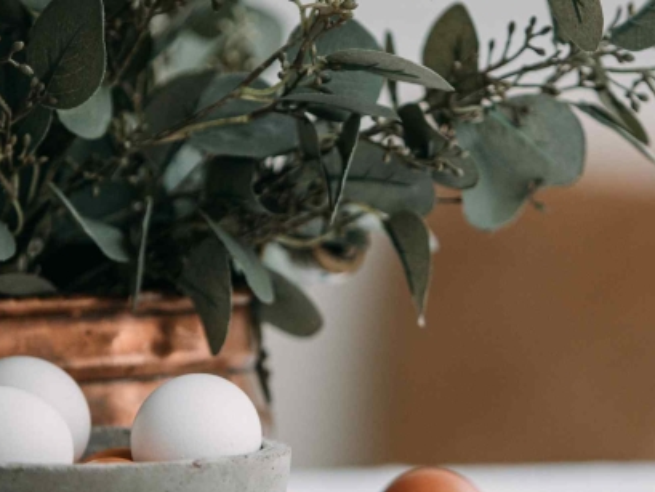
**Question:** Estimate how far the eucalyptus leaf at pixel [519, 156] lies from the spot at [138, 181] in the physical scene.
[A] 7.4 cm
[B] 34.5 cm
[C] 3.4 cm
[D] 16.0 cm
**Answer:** D

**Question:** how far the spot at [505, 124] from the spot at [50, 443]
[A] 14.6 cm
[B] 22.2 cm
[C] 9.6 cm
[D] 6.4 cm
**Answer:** B

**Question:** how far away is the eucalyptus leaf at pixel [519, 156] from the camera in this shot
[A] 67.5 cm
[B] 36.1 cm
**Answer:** A

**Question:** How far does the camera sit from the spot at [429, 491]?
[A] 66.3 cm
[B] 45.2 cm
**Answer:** A

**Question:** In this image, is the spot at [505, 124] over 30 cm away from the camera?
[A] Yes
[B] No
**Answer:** A

